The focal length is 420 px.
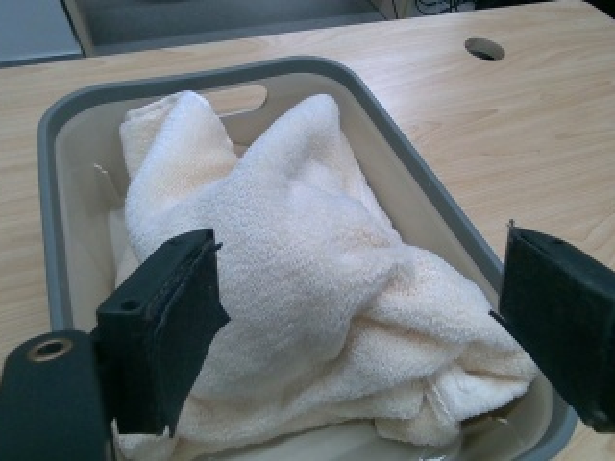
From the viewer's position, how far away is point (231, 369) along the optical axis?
0.546 ft

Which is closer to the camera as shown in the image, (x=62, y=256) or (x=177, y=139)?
(x=62, y=256)

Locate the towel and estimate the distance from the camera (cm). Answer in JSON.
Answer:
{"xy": [295, 221], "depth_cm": 16.6}

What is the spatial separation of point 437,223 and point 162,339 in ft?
0.622

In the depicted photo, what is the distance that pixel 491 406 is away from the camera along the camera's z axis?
0.182m

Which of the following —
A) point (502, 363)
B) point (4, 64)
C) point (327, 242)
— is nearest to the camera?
point (327, 242)

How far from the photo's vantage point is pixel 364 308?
0.537 ft

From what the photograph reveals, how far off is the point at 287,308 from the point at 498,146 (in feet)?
1.037

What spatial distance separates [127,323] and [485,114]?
42.9 cm

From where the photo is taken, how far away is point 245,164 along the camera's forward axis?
18.4cm

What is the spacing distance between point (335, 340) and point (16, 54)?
1.448 m

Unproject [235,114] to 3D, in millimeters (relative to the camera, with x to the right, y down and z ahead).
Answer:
(-51, -82, 297)

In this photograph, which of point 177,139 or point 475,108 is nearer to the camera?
point 177,139

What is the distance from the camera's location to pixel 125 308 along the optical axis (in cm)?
6.9

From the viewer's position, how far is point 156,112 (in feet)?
0.858

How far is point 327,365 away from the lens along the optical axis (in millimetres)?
195

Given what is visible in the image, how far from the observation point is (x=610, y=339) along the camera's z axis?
0.222 ft

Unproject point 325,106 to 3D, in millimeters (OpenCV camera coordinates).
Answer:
(12, -78, 262)
